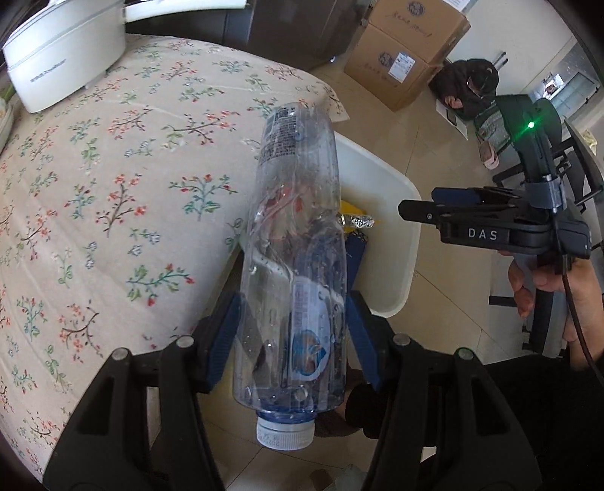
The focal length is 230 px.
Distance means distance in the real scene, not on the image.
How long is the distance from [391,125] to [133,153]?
36.69 inches

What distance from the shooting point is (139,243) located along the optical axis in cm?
15.2

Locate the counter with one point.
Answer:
(113,189)

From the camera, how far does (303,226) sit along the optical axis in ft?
0.407

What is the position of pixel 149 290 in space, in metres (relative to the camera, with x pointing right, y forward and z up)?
(-0.104, 0.143, -0.038)

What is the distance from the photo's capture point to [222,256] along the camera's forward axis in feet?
0.570

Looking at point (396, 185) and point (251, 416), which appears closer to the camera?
point (396, 185)

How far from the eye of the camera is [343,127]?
2.339 ft

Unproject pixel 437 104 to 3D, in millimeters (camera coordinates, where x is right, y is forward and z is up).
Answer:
(945, 1104, 864)

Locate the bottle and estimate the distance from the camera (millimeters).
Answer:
[295, 264], 110 millimeters

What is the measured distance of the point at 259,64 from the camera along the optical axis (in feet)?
0.876

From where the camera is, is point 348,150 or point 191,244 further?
point 348,150

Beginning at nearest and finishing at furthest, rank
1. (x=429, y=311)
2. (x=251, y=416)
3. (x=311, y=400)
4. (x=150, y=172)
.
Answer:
(x=311, y=400) → (x=150, y=172) → (x=251, y=416) → (x=429, y=311)

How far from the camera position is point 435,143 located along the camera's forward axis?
890 mm

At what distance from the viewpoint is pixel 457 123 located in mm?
1108

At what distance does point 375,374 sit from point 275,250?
7.2 centimetres

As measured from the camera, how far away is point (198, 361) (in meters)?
0.066

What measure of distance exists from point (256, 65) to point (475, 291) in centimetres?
95.7

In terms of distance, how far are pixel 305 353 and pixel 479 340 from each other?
937mm
